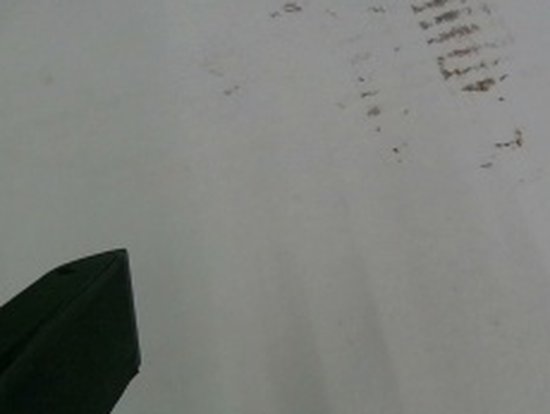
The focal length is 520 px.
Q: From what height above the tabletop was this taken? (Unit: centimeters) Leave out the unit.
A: 20.4
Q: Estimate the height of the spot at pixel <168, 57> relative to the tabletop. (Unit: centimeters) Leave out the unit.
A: 0.0
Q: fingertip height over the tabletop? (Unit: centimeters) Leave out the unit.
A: 9.8
